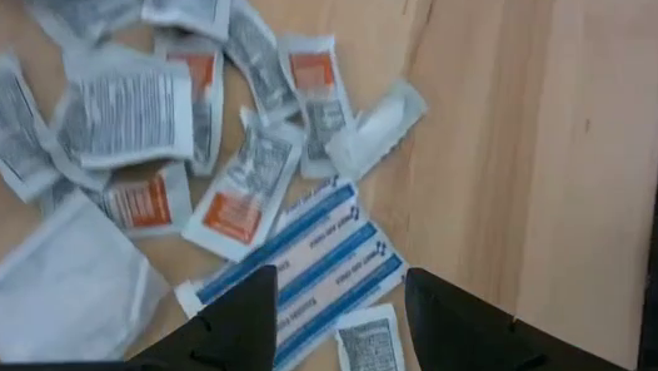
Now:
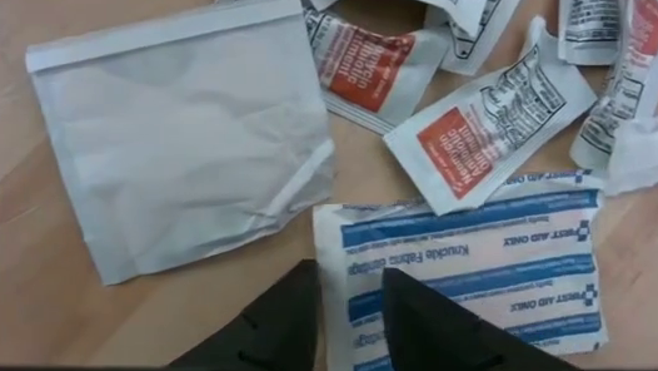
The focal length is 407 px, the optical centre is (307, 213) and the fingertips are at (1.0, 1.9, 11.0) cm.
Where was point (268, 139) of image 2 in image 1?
[109, 279]
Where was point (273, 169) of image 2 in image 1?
[122, 294]
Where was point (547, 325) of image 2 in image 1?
[366, 280]
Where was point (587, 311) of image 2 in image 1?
[385, 259]
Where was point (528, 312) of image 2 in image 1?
[349, 279]
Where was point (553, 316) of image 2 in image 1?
[367, 273]
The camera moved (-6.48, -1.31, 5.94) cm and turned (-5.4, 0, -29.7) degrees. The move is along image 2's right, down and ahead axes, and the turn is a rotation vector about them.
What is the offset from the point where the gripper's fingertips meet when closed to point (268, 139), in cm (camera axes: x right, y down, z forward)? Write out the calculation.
In image 1: (109, 279)
Lens distortion: small
With the camera's turn undone = (109, 279) rotated by (5.4, 0, 29.7) degrees = (112, 135)
Shift in x = 112 - 268 = -156 px
Pixels from centre = 112 - 307 = -195 px
Depth = (focal length × move right - pixels from centre × move ahead) / shift = (407 × (-6.48) - (-195) × 5.94) / (-156) = (-2637.36 - (-1158.3)) / (-156) = -1479.06 / (-156) = 9.5 cm
Right of the camera = (x - centre x) × depth / focal length = (268 - 307) × 9.5 / 407 = -0.9 cm
Down from the camera = (y - centre y) × depth / focal length = (139 - 213) × 9.5 / 407 = -1.7 cm
Offset = (right, down, depth) - fingertips = (-0.9, -1.7, 9.5) - (1.0, 1.9, 11.0) = (-1.9, -3.6, -1.5) cm
Would the fingertips close on that exact spot? no
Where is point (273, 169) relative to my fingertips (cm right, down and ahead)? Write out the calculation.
In image 1: (122, 294)
Lens distortion: small
With the camera's turn undone = (122, 294) rotated by (5.4, 0, 29.7) degrees = (116, 155)
Shift in x = 116 - 273 = -157 px
Pixels from centre = 116 - 307 = -191 px
Depth = (focal length × move right - pixels from centre × move ahead) / shift = (407 × (-6.48) - (-191) × 5.94) / (-157) = (-2637.36 - (-1134.54)) / (-157) = -1502.82 / (-157) = 9.6 cm
Right of the camera = (x - centre x) × depth / focal length = (273 - 307) × 9.6 / 407 = -0.8 cm
Down from the camera = (y - centre y) × depth / focal length = (169 - 213) × 9.6 / 407 = -1.0 cm
Offset = (right, down, depth) - fingertips = (-0.8, -1.0, 9.6) - (1.0, 1.9, 11.0) = (-1.8, -2.9, -1.4) cm
Would the fingertips close on that exact spot? no
